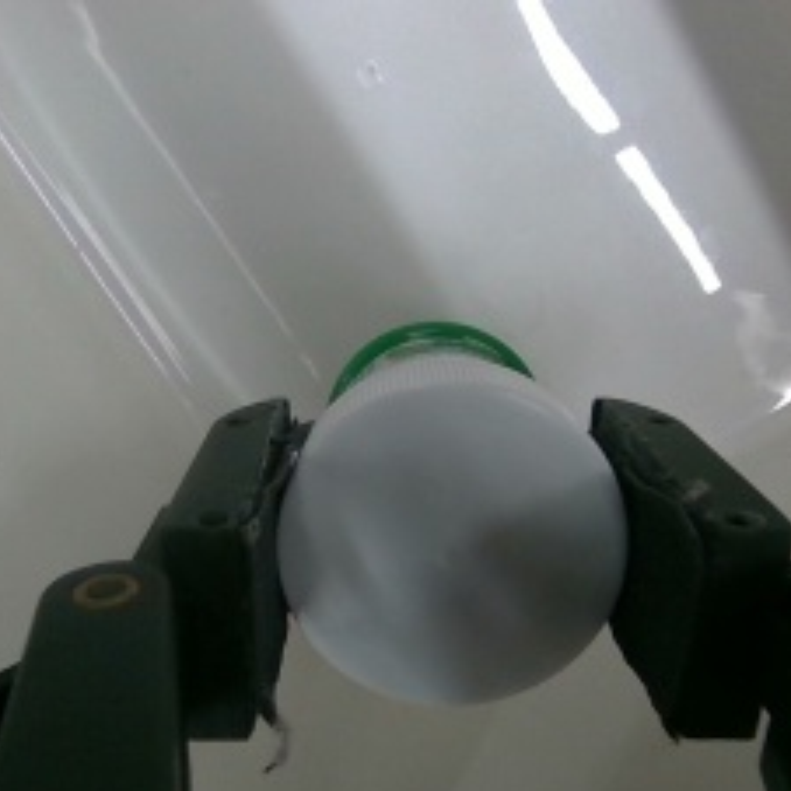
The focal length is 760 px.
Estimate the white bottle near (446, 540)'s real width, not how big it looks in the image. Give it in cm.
3.9
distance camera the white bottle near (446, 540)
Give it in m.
0.084
